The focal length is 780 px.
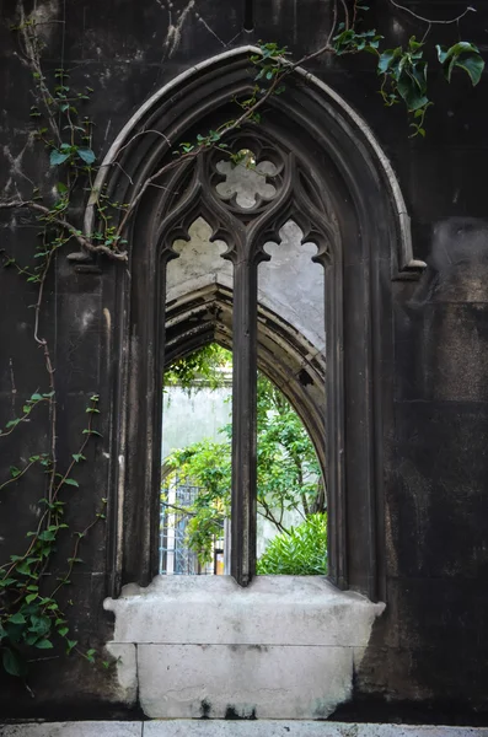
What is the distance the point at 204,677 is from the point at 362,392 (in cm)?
151

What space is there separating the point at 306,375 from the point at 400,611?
4782 millimetres

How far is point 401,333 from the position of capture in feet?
12.3

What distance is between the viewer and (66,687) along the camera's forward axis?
346cm

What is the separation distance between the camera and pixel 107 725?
11.1 feet

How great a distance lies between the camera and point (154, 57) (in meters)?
3.94

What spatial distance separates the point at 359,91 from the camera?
3.95 metres

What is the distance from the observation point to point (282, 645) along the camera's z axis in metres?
3.52

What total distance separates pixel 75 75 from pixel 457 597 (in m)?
3.15

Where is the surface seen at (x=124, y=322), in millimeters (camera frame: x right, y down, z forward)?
(-574, -222, 3740)

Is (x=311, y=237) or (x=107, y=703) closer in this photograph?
(x=107, y=703)

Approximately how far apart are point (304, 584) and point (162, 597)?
69 centimetres

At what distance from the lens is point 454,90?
399 centimetres

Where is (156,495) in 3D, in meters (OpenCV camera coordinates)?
(-0.42, 0.61, 3.71)

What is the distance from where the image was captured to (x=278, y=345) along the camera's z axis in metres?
8.18

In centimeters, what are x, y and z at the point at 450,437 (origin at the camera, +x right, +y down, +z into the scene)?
(98, 33, 369)

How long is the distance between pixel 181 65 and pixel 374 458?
86.0 inches

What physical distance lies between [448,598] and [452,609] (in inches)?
2.1

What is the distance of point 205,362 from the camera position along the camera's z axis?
990 cm
